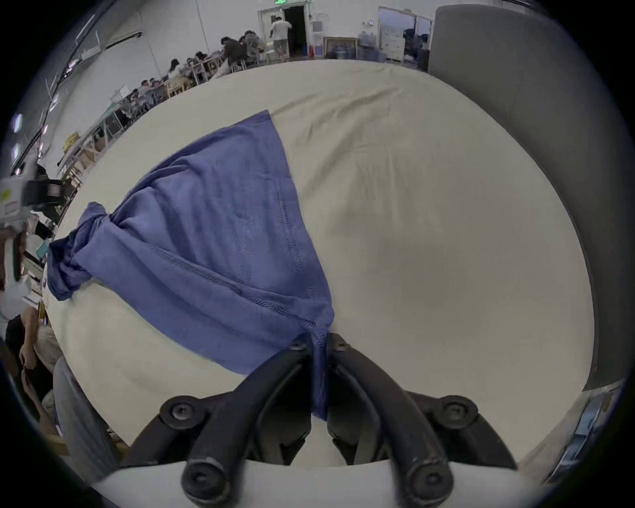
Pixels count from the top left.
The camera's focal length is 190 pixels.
* **farther from viewpoint the surface at (411, 142) vs the surface at (247, 114):** The surface at (247, 114).
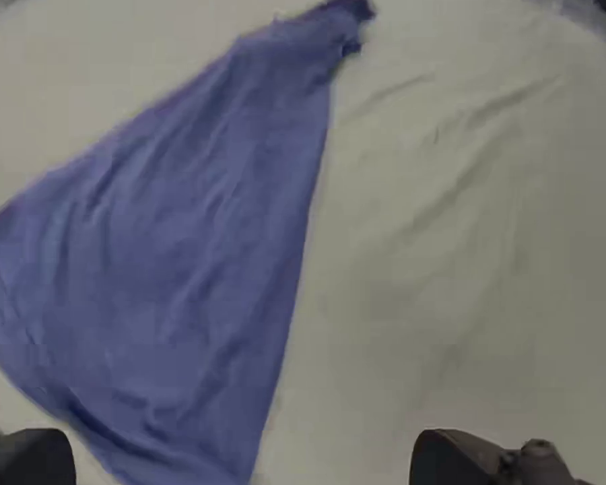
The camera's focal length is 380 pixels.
* **farther from viewpoint the surface at (324, 89) vs the surface at (454, 219):** The surface at (324, 89).
